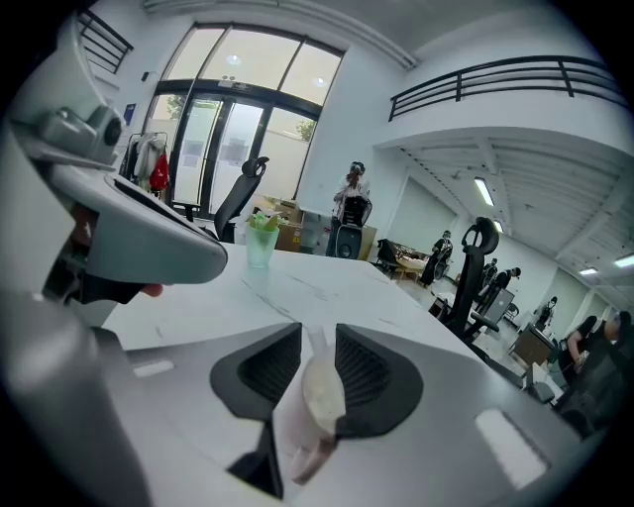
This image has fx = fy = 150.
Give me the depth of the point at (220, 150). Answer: Approx. 2126 mm
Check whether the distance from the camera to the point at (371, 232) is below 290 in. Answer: Yes
